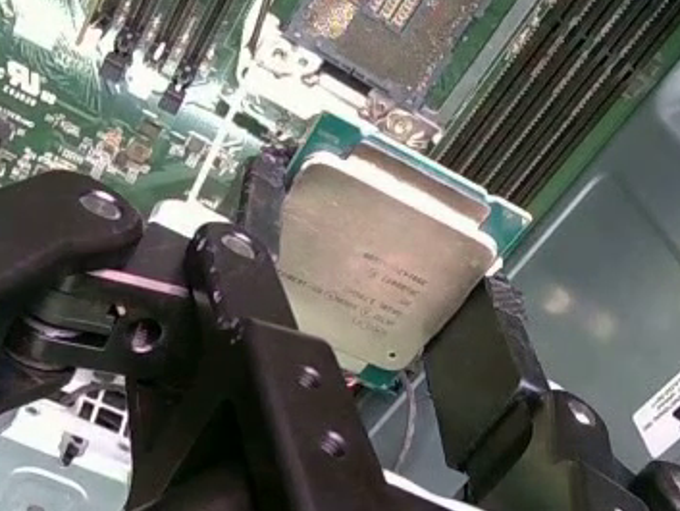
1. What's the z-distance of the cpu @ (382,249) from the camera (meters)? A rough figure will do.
Roughly 0.15 m.
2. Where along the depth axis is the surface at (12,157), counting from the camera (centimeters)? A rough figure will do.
Depth: 27 cm.
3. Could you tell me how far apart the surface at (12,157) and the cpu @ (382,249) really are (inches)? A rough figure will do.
Approximately 7 in.
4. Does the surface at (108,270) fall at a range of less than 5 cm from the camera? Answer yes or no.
no
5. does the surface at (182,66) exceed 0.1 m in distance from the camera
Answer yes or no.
yes
